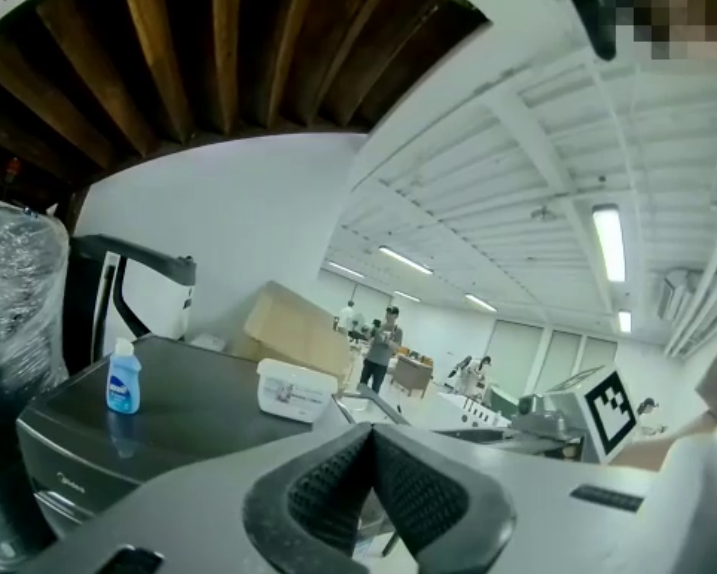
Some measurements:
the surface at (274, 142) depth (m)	1.41
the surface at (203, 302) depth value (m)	1.29
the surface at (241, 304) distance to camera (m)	1.42
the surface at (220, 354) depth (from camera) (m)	0.62
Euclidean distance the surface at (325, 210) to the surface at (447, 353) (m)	4.68
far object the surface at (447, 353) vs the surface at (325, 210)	surface at (447, 353)
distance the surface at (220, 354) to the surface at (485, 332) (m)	5.42
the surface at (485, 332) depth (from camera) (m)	4.75
